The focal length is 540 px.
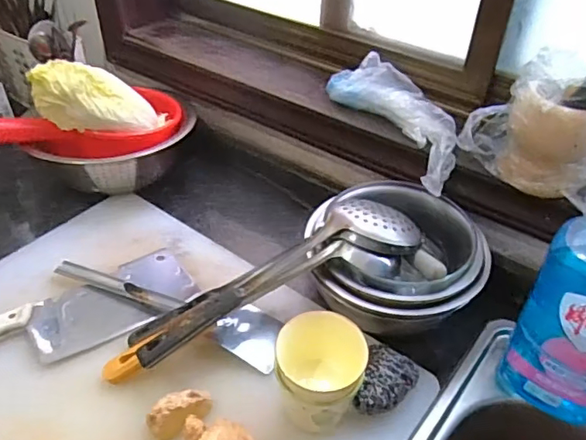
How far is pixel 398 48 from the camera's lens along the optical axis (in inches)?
30.90

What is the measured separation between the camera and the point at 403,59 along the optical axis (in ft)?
2.576

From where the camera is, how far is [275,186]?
869mm

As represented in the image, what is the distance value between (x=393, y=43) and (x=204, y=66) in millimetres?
308

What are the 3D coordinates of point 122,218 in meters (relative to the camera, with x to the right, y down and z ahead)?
(-0.239, -0.001, 0.770)

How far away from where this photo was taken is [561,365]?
0.522 m

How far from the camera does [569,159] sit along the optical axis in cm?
58.3

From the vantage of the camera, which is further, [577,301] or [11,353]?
[11,353]

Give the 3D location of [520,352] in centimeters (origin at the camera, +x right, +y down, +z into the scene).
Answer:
(23.6, 13.7, 55.5)

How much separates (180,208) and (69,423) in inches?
14.97

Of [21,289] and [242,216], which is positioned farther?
[242,216]

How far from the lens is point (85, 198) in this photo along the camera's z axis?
0.872m

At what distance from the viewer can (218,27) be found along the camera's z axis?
996 millimetres

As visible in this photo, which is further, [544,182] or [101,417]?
[544,182]

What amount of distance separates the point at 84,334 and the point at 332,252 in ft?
0.953

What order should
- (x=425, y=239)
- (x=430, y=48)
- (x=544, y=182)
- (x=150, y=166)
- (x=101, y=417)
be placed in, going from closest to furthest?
(x=101, y=417), (x=544, y=182), (x=425, y=239), (x=430, y=48), (x=150, y=166)

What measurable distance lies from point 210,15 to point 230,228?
1.498 feet

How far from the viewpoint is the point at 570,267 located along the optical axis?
496mm

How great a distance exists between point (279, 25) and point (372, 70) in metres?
0.317

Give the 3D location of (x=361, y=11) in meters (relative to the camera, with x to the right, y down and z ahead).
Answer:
(0.098, -0.299, 0.790)

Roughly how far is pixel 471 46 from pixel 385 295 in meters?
0.348

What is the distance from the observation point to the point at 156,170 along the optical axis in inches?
33.30

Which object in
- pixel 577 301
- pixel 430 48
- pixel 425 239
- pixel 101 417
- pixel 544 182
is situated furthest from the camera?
pixel 430 48
